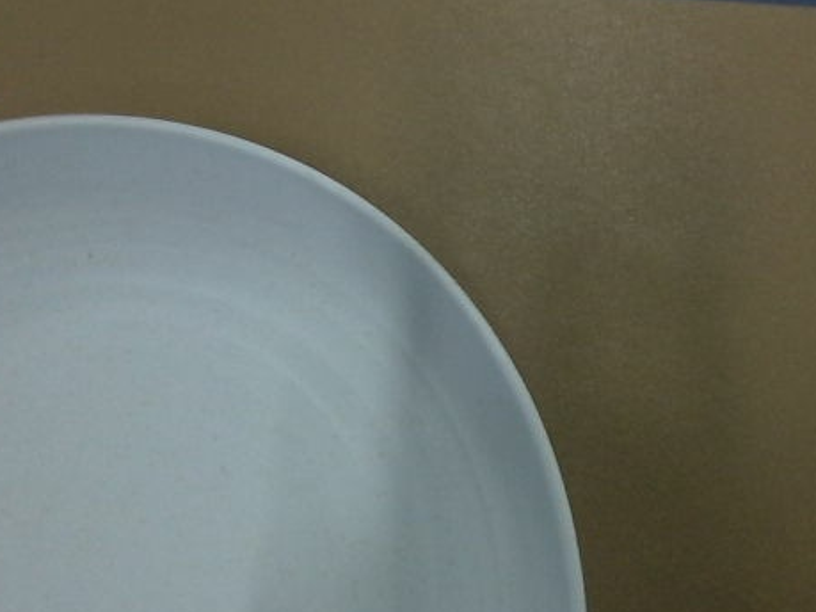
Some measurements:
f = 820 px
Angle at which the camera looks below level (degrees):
71
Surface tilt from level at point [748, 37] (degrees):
0
